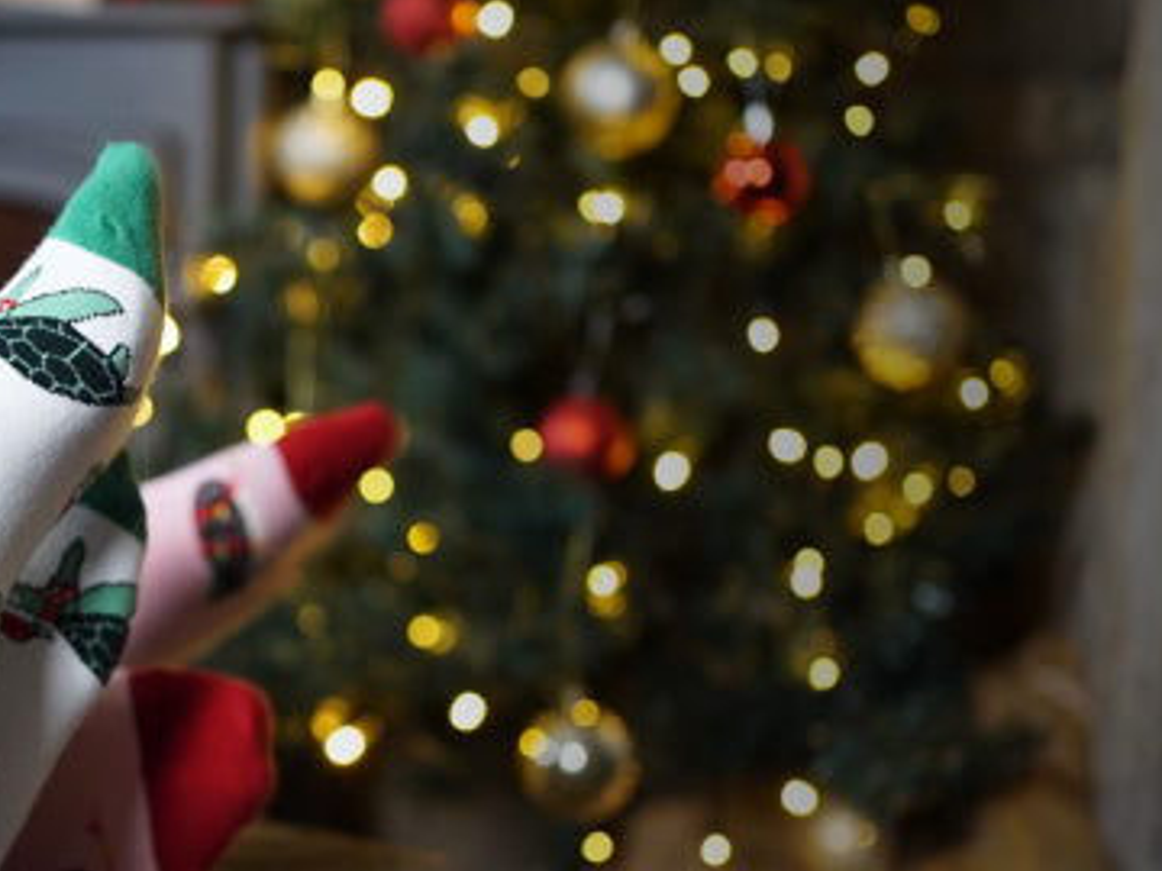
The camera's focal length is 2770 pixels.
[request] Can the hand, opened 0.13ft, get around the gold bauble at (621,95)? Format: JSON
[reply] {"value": false}
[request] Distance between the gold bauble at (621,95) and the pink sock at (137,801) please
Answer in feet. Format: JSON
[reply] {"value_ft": 2.7}
